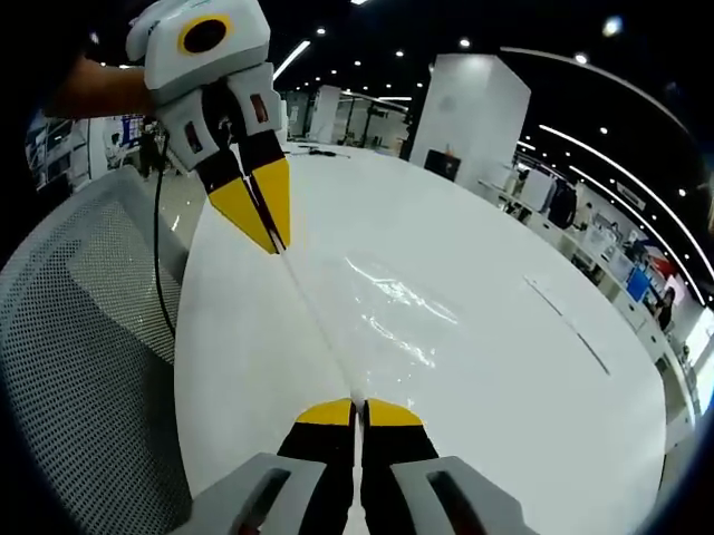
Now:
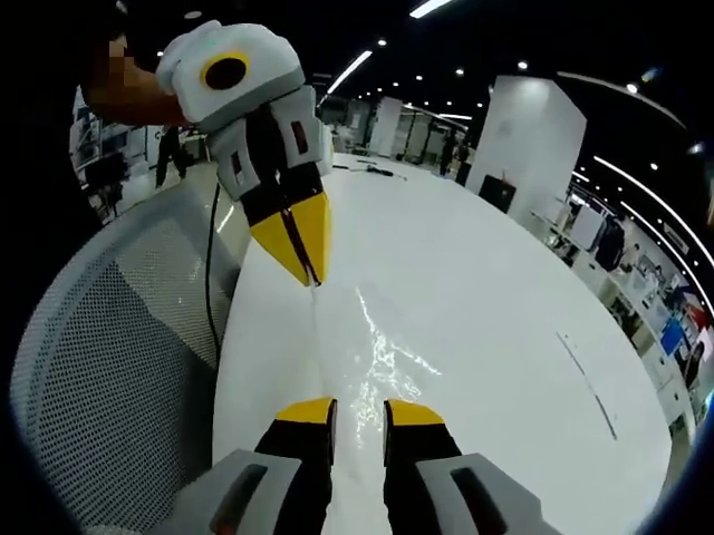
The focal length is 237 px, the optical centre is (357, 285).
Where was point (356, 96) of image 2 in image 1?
[294, 87]
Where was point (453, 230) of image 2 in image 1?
[404, 197]
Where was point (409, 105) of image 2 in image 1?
[348, 91]
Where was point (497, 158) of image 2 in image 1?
[440, 133]
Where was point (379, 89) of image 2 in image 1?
[317, 78]
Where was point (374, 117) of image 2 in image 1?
[312, 107]
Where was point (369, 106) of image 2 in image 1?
[307, 96]
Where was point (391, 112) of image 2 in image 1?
[329, 100]
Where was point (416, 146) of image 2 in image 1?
[356, 131]
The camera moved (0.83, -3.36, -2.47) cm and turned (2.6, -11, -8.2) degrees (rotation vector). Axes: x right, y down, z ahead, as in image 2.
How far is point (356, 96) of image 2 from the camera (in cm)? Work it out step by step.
Match in image 1: (294, 87)
Lens distortion: too large to triangulate
Depth ≈ 454.8 cm
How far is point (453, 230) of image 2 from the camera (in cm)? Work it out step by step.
Match in image 1: (404, 197)
Lens distortion: too large to triangulate
Depth ≈ 64.0 cm
